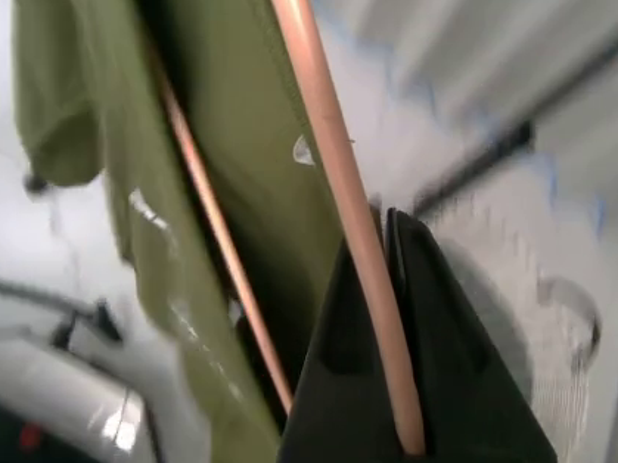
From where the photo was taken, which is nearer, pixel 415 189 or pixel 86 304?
pixel 86 304

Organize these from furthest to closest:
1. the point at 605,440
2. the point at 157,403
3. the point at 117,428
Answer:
the point at 605,440 → the point at 157,403 → the point at 117,428

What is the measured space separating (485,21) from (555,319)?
2.265 feet

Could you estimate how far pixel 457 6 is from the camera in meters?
1.04

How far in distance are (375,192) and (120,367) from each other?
75.6 cm

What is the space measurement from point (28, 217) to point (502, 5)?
1.15 meters

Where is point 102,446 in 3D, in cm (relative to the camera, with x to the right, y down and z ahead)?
(-33.7, 35.2, 79.8)

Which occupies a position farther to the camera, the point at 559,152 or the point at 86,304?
the point at 559,152

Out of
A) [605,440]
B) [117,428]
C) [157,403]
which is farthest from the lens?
[605,440]

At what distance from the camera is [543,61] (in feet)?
3.71

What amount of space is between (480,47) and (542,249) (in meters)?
0.63

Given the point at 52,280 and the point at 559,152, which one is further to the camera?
the point at 559,152

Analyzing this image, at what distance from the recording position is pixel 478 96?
1234 mm

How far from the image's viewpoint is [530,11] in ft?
3.28

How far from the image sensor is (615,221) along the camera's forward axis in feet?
4.67

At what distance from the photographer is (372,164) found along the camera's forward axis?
1327 mm

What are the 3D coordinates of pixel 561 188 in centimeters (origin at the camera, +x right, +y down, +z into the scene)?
(77.9, -13.5, 142.2)

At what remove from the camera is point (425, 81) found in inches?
51.25

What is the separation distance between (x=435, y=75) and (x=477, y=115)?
22.4 cm

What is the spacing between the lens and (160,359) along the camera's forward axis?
1.08 meters

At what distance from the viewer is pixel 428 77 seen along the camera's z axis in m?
1.29

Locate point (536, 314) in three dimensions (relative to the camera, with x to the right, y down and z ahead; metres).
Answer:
(0.429, 0.157, 0.870)

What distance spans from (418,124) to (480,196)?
11.09 inches
